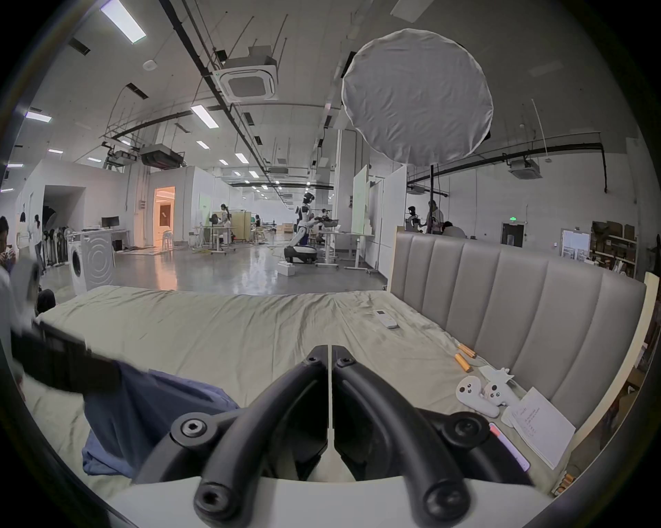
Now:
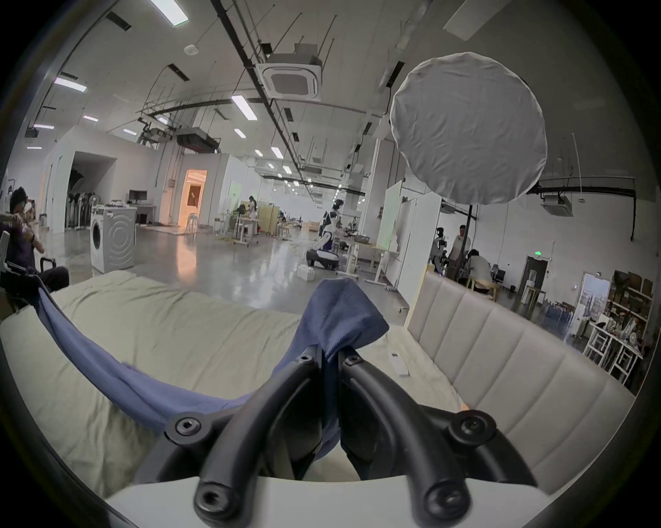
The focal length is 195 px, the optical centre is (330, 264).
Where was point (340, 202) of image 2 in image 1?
[310, 196]
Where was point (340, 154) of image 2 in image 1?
[304, 151]
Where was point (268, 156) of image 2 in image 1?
[234, 164]
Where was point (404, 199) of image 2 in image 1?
[372, 184]
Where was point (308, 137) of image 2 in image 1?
[271, 139]
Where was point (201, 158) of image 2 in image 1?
[167, 175]
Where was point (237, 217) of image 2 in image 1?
[211, 227]
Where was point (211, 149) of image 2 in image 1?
[177, 164]
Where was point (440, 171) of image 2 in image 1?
[395, 139]
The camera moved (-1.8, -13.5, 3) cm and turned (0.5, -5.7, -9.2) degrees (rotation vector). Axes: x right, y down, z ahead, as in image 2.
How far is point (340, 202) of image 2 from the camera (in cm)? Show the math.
Same point in image 1: (310, 196)
Lens distortion: small
Without the rotation = (310, 196) rotated by (-0.5, 5.7, 9.2) degrees = (340, 197)
Disparity in y = 197 − 202 = -5 px, too small to triangulate
Depth by eye ≈ 426.9 cm
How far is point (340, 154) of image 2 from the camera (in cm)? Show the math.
Same point in image 1: (304, 151)
Lens distortion: too large to triangulate
Depth by eye ≈ 708.2 cm
